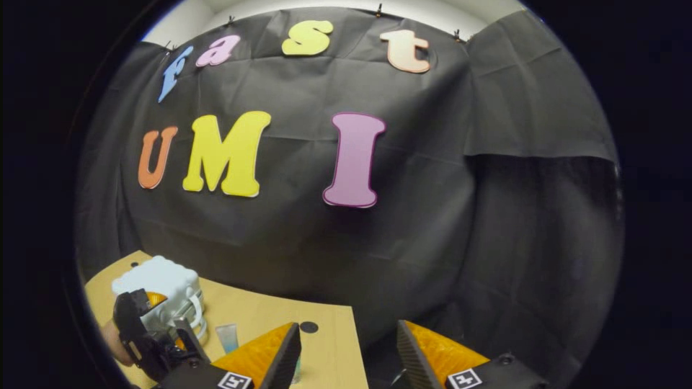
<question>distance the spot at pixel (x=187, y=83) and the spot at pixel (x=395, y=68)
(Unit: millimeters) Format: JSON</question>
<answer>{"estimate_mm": 893}</answer>
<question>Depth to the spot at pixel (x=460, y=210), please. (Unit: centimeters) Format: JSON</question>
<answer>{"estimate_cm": 69.7}</answer>
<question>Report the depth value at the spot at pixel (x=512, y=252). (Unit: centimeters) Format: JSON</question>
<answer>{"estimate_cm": 52.7}</answer>
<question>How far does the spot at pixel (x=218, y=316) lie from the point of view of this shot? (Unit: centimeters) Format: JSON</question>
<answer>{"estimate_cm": 49.4}</answer>
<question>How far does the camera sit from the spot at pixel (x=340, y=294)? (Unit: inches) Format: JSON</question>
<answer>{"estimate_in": 26.6}</answer>
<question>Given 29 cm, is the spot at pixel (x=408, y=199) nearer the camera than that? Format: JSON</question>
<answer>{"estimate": false}</answer>
